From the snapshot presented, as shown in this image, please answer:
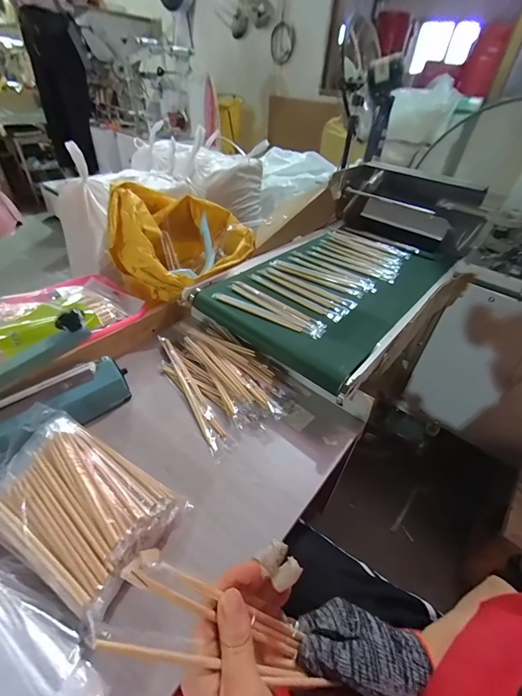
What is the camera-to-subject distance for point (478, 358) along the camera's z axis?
876 mm

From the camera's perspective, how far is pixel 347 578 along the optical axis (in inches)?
17.72

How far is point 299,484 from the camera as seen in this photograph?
1.657 ft

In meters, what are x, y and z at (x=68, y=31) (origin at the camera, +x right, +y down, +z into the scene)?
(-1.109, -1.830, 1.833)

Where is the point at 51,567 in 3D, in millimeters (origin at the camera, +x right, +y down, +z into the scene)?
(-241, 253, 366)

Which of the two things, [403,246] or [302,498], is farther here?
[403,246]

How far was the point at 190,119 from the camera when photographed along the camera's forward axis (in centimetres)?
209.0

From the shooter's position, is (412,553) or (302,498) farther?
(412,553)

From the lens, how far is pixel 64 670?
1.000ft

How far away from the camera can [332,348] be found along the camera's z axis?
594 mm

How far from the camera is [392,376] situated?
3.549ft

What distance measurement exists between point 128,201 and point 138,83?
1.973m

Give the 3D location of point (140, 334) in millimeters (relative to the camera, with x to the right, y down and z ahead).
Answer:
(-278, -31, 733)

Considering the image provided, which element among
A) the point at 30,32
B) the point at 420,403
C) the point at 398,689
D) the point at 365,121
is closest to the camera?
the point at 398,689

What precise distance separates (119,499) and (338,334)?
1.487 ft

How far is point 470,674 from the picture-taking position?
8.61 inches

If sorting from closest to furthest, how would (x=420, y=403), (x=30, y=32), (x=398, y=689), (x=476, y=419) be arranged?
(x=398, y=689), (x=476, y=419), (x=420, y=403), (x=30, y=32)

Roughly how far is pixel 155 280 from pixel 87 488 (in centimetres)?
50.0

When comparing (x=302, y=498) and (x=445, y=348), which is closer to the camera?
(x=302, y=498)

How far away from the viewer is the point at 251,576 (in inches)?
9.03

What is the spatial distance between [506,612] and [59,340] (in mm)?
603

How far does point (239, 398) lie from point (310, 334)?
0.600ft

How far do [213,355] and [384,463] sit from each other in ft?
2.399
